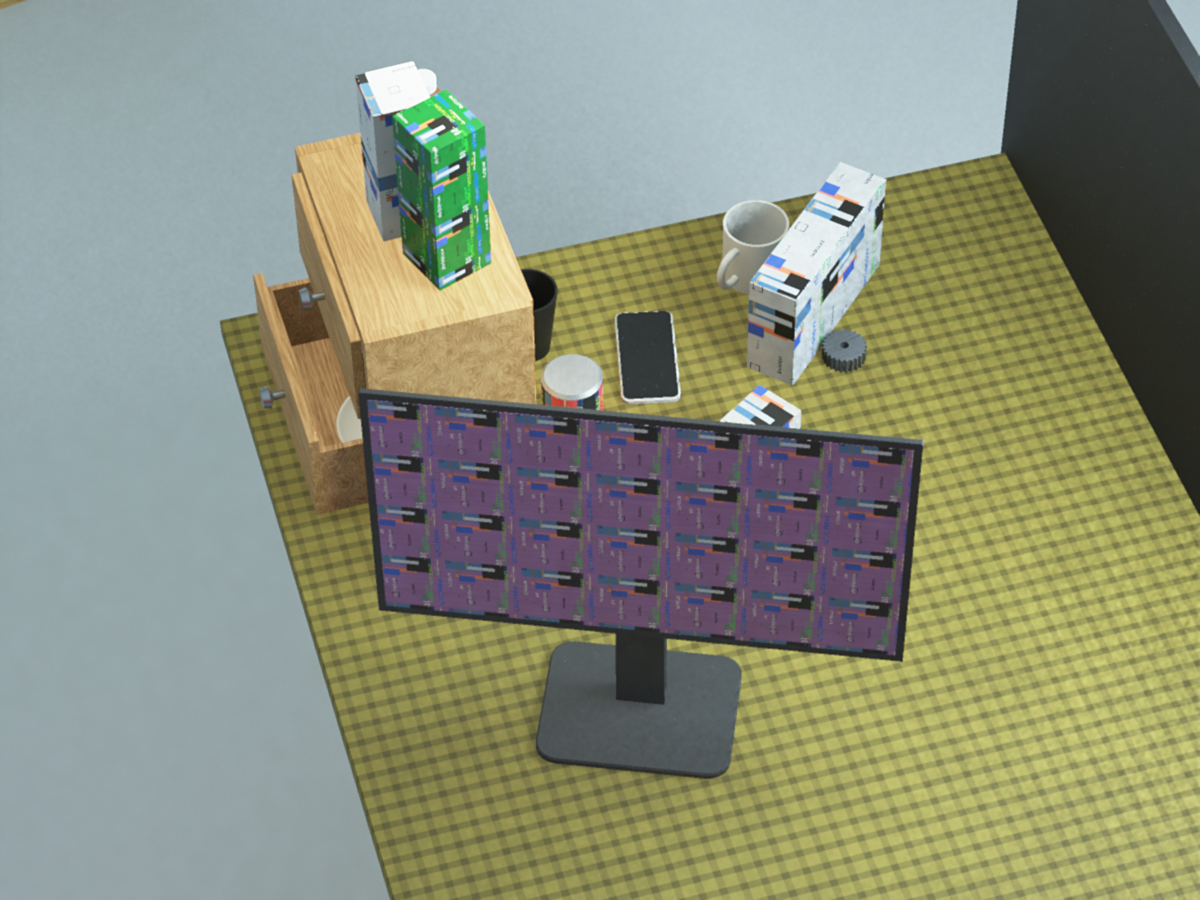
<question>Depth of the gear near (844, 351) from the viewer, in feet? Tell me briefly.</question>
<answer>Estimated at 14 ft.</answer>
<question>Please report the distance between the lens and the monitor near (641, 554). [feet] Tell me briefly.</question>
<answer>Depth: 12 ft.</answer>
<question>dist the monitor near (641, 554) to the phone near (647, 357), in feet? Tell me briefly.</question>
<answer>Just about 2 ft.</answer>
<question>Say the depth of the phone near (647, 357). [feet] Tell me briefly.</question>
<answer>Estimated at 14 ft.</answer>
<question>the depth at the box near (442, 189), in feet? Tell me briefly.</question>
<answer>It's roughly 12 ft from the lens.</answer>
